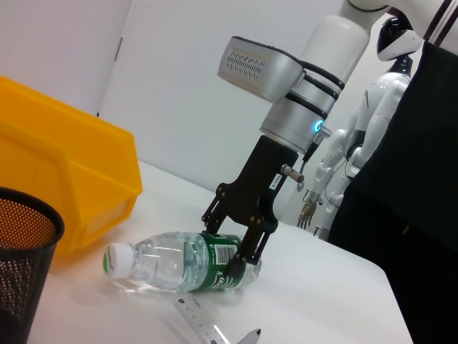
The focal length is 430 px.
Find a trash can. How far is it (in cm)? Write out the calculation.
Location: (31, 225)
Edge pixels: (31, 196), (31, 324)
Span in pixels = 324 − 196 = 128 px
Actual span ≈ 8.8 cm
Depth = focal length × actual span / span in pixels = 430 × 8.8 / 128 = 29.6 cm
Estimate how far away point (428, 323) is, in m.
0.926
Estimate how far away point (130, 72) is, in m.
0.812
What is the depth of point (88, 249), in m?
0.475
